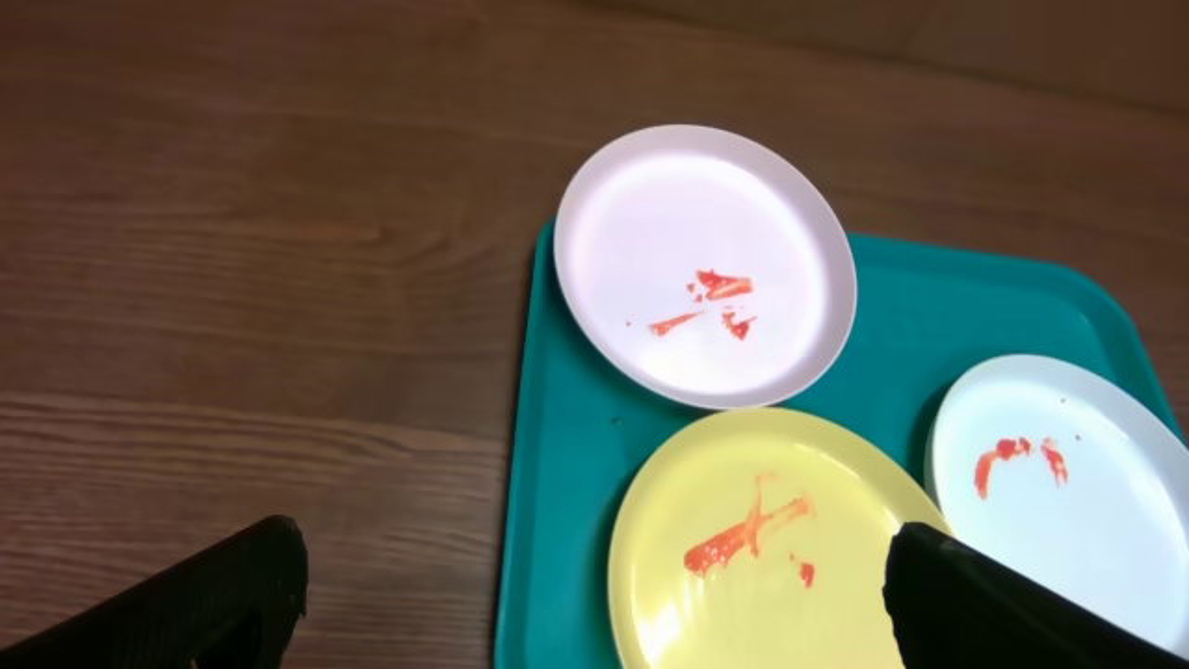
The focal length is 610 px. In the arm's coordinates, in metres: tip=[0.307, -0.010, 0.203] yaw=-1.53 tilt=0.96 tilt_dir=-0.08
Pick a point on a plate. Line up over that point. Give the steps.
Plate: at (703, 259)
Where the gripper would land: (511, 621)
Error right in the picture ≈ 0.101 m
Error up in the picture ≈ 0.206 m
Picture right, in the arm's axes = (cos(yaw), sin(yaw)) = (cos(-1.53), sin(-1.53)) = (0.041, -0.999)
Picture up, in the arm's axes = (-sin(yaw), cos(yaw)) = (0.999, 0.041)
Move = error right × picture right + error up × picture up = 0.101 × (0.041, -0.999) + 0.206 × (0.999, 0.041) = (0.210, -0.092) m
New position = tip + move = (0.307, -0.010) + (0.210, -0.092) = (0.517, -0.102) m
Distance to move = √(0.210² + (-0.092)²) = 0.229 m
Lined up to begin with (within 0.02 m)? 0.229 ≥ 0.02, so no
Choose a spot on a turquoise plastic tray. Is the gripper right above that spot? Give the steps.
Turquoise plastic tray: at (959, 307)
Where the gripper would land: (511, 621)
Error right in the picture ≈ 0.290 m
Error up in the picture ≈ 0.201 m
Picture right, in the arm's axes = (cos(yaw), sin(yaw)) = (cos(-1.53), sin(-1.53)) = (0.041, -0.999)
Picture up, in the arm's axes = (-sin(yaw), cos(yaw)) = (0.999, 0.041)
Move = error right × picture right + error up × picture up = 0.290 × (0.041, -0.999) + 0.201 × (0.999, 0.041) = (0.213, -0.281) m
New position = tip + move = (0.307, -0.010) + (0.213, -0.281) = (0.520, -0.291) m
Distance to move = √(0.213² + (-0.281)²) = 0.353 m
Lined up (within 0.02 m)? 0.353 ≥ 0.02, so no
